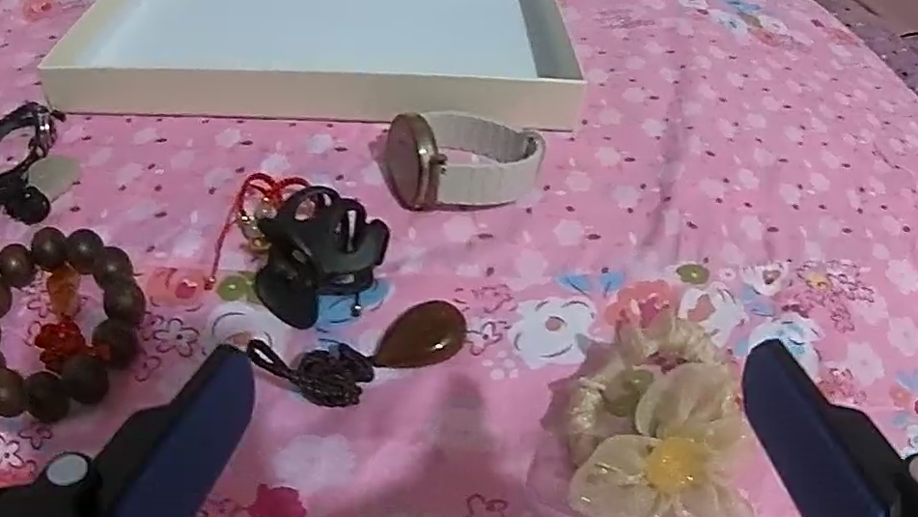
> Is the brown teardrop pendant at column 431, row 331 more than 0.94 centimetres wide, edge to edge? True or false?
true
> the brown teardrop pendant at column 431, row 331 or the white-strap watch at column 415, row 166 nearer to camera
The brown teardrop pendant is in front.
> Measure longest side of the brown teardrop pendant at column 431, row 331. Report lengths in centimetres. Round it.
Around 4 centimetres, longest side.
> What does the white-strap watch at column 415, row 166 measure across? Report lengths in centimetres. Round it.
Best guess: 8 centimetres.
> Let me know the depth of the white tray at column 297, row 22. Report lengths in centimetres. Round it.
Looks like 40 centimetres.
